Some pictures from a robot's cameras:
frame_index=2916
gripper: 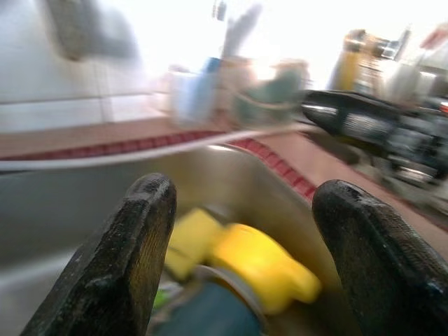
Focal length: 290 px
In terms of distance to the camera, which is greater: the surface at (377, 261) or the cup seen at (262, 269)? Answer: cup seen at (262, 269)
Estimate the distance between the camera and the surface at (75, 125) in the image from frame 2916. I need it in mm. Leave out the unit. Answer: 371
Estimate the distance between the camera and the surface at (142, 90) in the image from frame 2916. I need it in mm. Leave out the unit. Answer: 392
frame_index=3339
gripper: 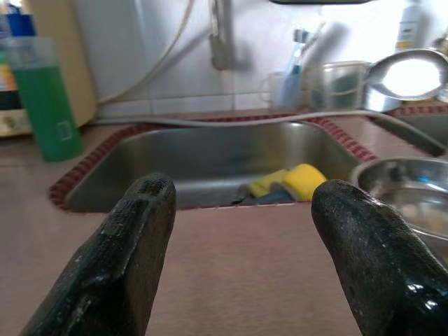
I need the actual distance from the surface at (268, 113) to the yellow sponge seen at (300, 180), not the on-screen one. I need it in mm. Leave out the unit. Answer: 202
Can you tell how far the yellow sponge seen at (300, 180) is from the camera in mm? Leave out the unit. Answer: 462
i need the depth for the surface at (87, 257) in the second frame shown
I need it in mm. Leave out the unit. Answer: 60
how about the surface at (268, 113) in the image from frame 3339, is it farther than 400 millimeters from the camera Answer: Yes
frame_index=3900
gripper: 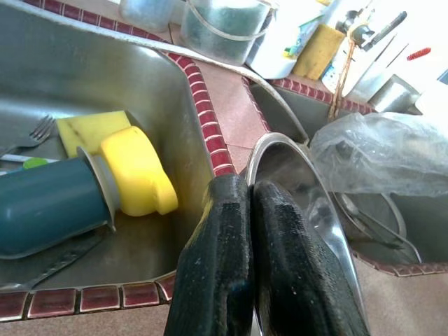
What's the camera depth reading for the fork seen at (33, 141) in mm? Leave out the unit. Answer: 367
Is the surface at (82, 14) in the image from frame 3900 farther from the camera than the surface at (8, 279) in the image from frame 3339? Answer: Yes
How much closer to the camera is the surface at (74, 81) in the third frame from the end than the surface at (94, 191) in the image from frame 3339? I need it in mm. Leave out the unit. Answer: 67
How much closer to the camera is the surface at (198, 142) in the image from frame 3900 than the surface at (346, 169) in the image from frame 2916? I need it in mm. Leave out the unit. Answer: 45
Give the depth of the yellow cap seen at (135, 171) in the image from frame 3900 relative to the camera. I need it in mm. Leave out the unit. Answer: 290
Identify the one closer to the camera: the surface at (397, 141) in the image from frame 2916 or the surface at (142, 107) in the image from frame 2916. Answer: surface at (397, 141) in the image from frame 2916
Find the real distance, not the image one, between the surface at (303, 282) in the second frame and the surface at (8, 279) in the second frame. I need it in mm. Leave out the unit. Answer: 218
